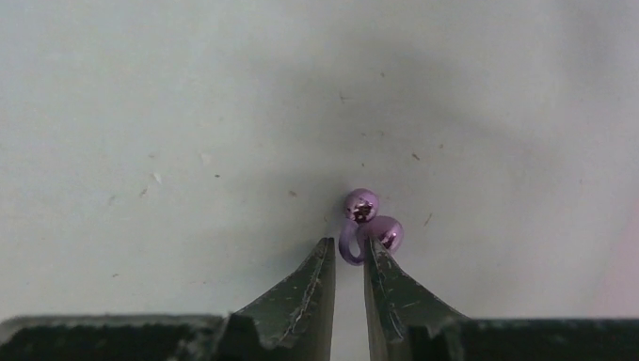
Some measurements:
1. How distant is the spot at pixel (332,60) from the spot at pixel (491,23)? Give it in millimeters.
I get 91 millimeters.
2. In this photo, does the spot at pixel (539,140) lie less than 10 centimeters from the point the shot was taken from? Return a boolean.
False
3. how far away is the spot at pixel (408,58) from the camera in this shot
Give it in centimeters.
Depth: 15.0 centimeters.
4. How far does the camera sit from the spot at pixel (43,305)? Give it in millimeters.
98 millimeters.
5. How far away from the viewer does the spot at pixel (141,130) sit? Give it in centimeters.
Somewhere near 10.1 centimeters.
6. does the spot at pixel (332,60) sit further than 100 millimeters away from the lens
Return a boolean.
True
